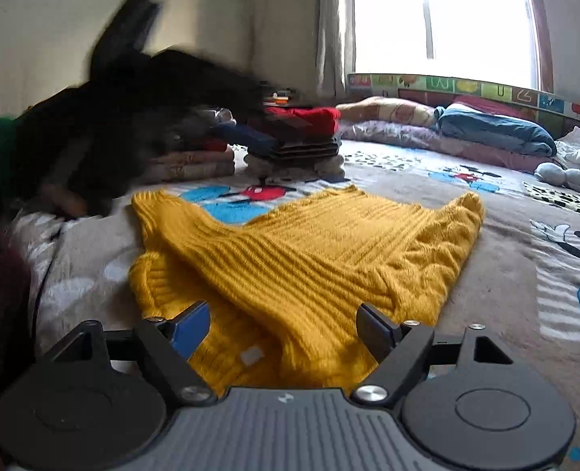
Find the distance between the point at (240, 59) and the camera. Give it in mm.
2144 mm.
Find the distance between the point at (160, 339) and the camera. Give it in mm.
79 mm.
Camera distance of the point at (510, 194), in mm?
520 mm.
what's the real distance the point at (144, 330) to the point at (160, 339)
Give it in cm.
0.8 cm.
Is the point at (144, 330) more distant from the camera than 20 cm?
Nope.
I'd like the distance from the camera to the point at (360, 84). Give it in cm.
170.2 cm.
